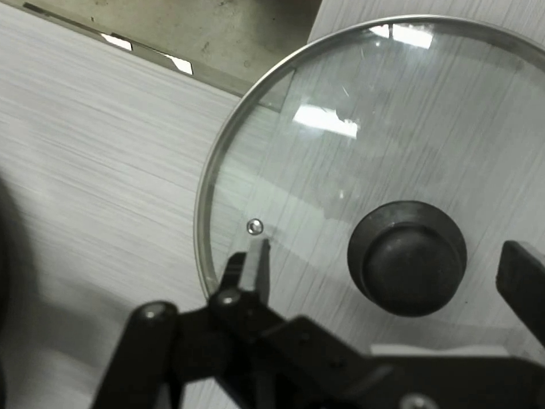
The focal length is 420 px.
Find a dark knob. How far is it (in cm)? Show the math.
Pixel: (406, 255)
Edges: (353, 230), (459, 283)
Span in the image = √((459 - 353)² + (283 - 230)²) = 119 px
Actual span ≈ 5.9 cm
Depth = focal length · actual span / span in the image = 420 · 5.9 / 119 = 20.8 cm
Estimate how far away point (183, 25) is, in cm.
24.9
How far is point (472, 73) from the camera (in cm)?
23.4
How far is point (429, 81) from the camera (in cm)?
23.7
